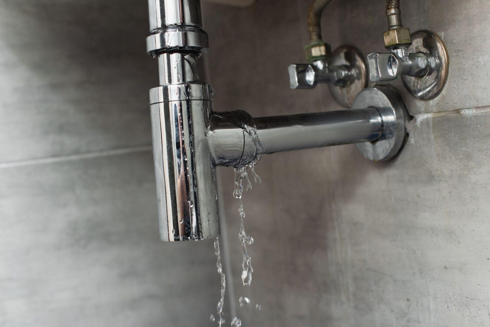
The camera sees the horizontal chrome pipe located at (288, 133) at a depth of 598 millimeters.
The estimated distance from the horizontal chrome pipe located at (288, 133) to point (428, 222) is 171 millimeters.
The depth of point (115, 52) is 884 millimeters.
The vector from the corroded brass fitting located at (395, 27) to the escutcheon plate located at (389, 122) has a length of 95 millimeters.
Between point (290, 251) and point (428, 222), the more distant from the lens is point (290, 251).
